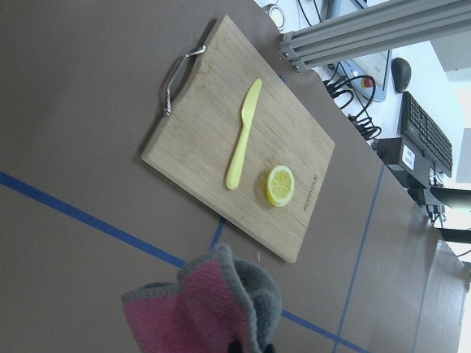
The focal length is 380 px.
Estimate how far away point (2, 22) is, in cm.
33.8
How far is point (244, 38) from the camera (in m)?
0.530
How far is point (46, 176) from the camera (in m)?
0.366
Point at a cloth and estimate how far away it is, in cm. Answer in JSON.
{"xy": [222, 303], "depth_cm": 15.1}
